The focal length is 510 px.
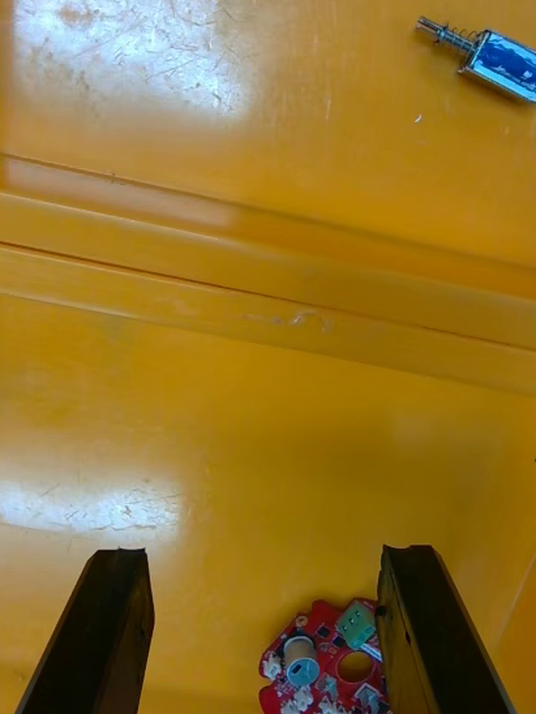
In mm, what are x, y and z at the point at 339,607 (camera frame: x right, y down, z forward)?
(38, 131, 276)

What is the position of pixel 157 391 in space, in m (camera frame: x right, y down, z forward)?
(-0.050, 0.015, 0.232)

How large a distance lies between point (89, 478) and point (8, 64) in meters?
0.18

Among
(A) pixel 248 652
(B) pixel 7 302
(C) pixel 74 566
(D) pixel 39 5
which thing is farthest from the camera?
(A) pixel 248 652

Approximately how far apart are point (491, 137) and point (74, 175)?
0.17m

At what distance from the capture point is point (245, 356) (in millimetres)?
227

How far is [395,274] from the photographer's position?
0.494 feet

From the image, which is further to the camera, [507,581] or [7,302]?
[507,581]

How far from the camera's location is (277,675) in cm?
26.9

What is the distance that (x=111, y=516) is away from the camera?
0.25m

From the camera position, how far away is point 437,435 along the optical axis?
24.2 centimetres

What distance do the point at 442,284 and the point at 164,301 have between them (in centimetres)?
8.3

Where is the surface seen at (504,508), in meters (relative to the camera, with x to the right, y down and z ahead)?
(0.116, 0.075, 0.256)

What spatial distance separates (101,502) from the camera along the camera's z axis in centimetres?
25.1

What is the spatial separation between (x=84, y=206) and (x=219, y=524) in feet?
0.56

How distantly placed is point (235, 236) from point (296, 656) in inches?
8.34

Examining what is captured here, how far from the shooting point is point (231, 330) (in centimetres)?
15.6

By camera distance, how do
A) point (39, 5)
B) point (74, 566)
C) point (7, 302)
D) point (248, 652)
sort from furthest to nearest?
point (248, 652)
point (74, 566)
point (7, 302)
point (39, 5)

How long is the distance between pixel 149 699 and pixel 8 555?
11.6 centimetres

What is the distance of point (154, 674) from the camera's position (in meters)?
0.29

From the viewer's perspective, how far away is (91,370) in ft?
0.75

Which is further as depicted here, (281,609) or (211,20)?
(281,609)

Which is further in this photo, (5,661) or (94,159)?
(5,661)
